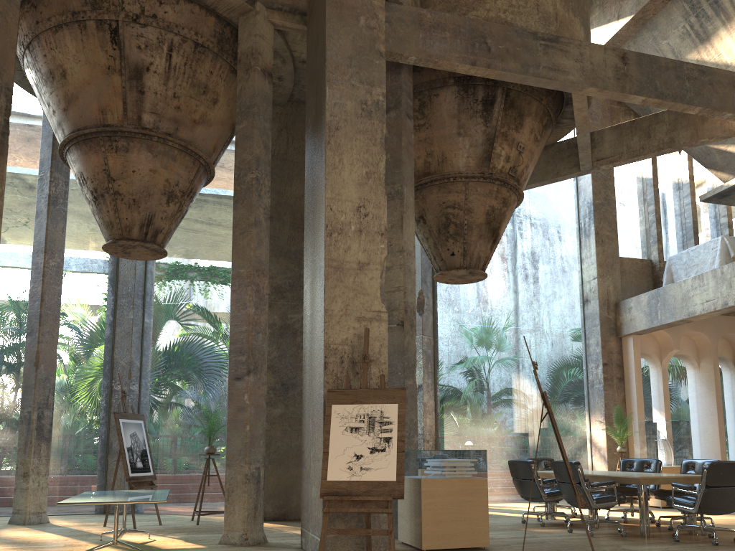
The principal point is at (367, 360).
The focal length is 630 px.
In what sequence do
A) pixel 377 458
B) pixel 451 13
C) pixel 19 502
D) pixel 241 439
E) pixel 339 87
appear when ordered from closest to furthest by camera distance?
1. pixel 377 458
2. pixel 339 87
3. pixel 241 439
4. pixel 451 13
5. pixel 19 502

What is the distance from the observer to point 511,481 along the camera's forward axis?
46847 mm

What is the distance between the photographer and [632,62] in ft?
27.8

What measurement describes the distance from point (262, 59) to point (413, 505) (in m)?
5.57

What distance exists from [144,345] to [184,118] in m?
30.4

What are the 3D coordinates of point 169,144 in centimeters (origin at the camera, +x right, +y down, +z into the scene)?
(-249, -272, 794)

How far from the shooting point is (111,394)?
10.6 m

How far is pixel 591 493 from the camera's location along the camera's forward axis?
7448 mm

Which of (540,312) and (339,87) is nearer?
(339,87)

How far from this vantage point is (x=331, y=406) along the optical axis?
5469 mm

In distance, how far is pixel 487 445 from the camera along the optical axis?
160 feet

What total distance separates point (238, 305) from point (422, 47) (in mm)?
3824

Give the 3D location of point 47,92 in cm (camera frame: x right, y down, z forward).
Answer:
(-399, -334, 787)

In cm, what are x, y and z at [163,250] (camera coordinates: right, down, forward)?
(-272, -147, 840)

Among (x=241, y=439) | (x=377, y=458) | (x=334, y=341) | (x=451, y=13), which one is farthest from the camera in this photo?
(x=451, y=13)

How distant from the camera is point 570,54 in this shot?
27.0 feet

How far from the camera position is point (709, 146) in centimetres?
1290

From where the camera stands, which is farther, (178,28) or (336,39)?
(178,28)

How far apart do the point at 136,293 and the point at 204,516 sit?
3.95 m

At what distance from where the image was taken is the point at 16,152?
42.6m

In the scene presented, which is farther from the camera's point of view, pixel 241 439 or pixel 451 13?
pixel 451 13

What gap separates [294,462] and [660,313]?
24.2 ft

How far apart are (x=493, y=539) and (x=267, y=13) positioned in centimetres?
691
